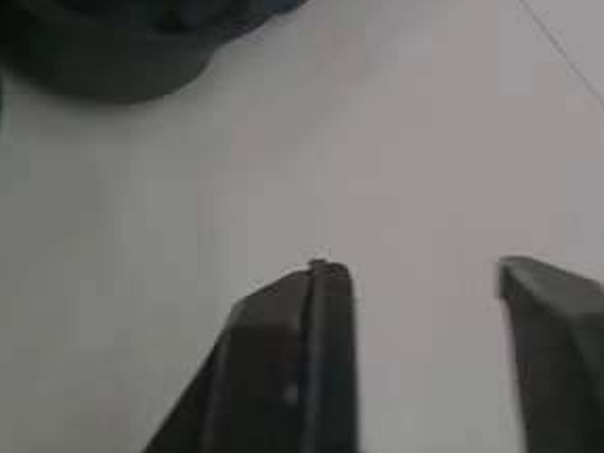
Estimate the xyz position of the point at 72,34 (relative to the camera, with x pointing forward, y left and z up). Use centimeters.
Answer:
(15.7, 4.3, 3.6)

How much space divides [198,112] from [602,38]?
143 millimetres

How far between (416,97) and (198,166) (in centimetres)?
6.7

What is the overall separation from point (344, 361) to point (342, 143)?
136 millimetres

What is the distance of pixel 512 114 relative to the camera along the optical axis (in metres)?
0.232

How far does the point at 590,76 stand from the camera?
0.252m

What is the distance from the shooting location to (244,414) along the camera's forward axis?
0.068 meters

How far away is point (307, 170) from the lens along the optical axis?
0.650ft

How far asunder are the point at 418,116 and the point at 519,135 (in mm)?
33

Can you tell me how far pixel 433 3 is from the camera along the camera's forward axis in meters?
0.240

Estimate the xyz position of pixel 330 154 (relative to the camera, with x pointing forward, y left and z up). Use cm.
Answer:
(20.3, -0.7, 1.8)

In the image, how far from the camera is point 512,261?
0.096m

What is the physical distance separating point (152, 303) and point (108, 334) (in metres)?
0.011

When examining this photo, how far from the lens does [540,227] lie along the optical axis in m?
0.218

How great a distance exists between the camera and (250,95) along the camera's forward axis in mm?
203

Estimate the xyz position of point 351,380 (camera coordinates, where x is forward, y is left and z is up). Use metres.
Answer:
(0.073, -0.004, -0.014)

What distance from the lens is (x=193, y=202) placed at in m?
0.184
